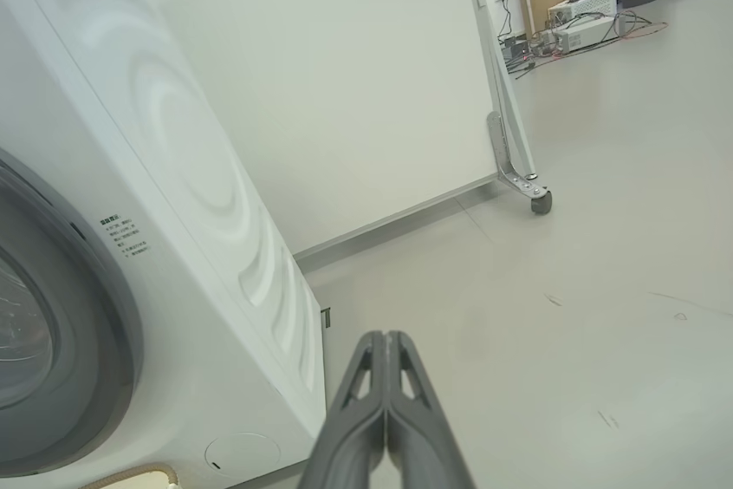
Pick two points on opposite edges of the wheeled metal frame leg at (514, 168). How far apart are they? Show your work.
Physical size ~ 24.1 cm
Edges: (489, 129), (543, 214)
Apparent size = sqrt((543 - 489)**2 + (214 - 129)**2) = 101 px
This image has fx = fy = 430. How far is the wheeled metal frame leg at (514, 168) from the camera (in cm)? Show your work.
Distance = focal length * physical size / apparent size = 430 * 24.1 / 101 = 102.6 cm
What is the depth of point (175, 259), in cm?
42.5
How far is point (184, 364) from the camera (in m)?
0.496
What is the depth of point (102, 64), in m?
0.407
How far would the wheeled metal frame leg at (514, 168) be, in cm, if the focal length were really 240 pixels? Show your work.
Distance = focal length * physical size / apparent size = 240 * 24.1 / 101 = 57.3 cm
